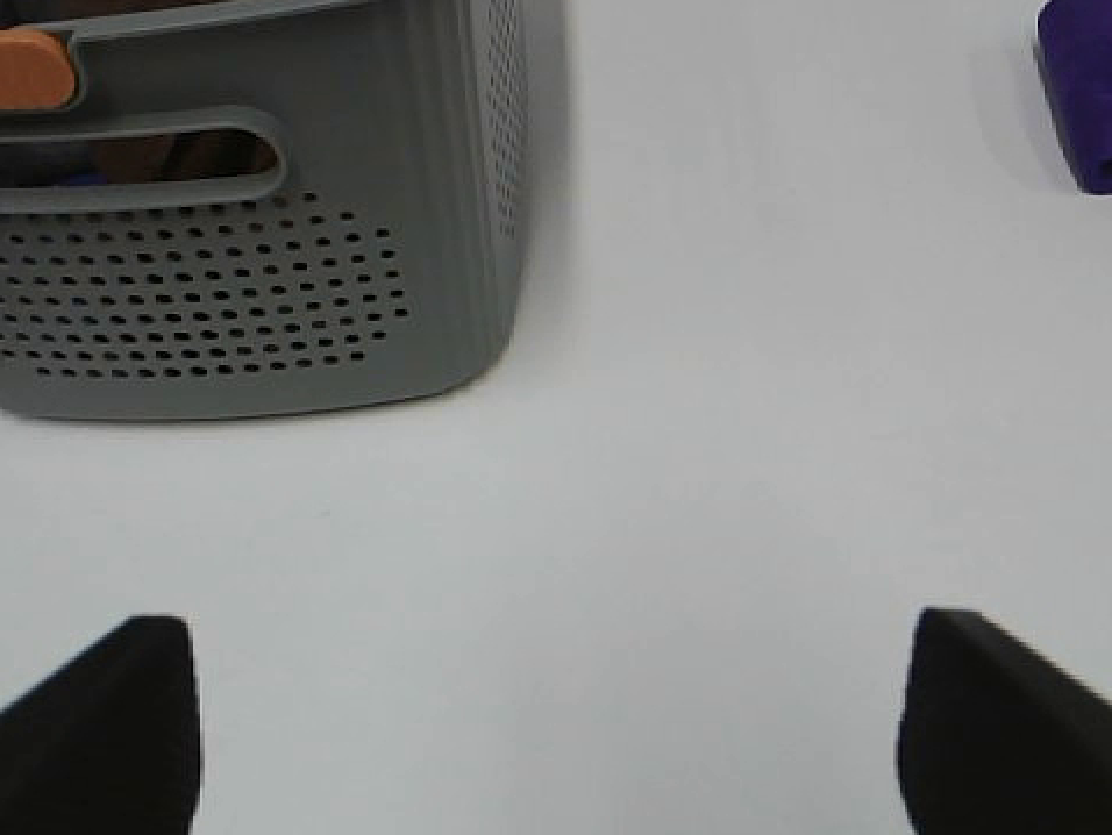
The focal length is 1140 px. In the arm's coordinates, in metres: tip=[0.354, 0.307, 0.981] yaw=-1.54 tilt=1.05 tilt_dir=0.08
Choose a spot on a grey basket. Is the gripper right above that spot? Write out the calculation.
Grey basket: pixel (231, 236)
Spot straight below the gripper: below the image
Error right in the image: about -0.119 m
Error up in the image: about 0.238 m
Image right, in the arm's axes = (cos(yaw), sin(yaw)) = (cos(-1.54), sin(-1.54)) = (0.031, -1.000)
Image up, in the arm's axes = (-sin(yaw), cos(yaw)) = (1.000, 0.031)
Move = error right * image right + error up * image up = -0.119 * (0.031, -1.000) + 0.238 * (1.000, 0.031) = (0.234, 0.126) m
Target = tip + move = (0.354, 0.307) + (0.234, 0.126) = (0.588, 0.433) m
Distance to move = sqrt(0.234^2 + 0.126^2) = 0.266 m
Lined up (within 0.02 m)? 0.266 >= 0.02, so no
